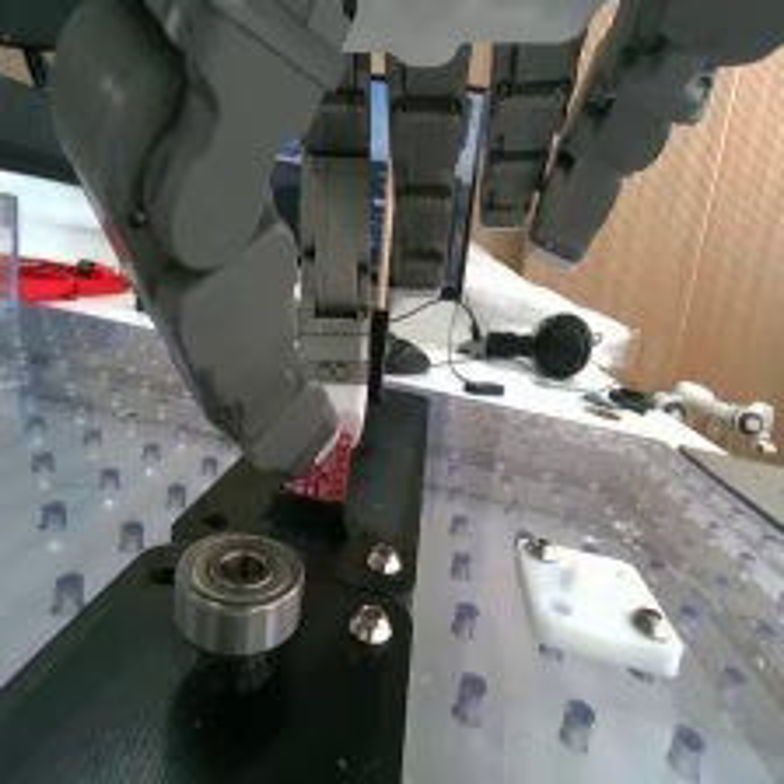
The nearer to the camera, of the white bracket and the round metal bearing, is the round metal bearing.
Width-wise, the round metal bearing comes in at 2.2 centimeters.
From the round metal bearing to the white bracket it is 10.0 centimeters.
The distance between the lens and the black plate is 8.8 centimeters.
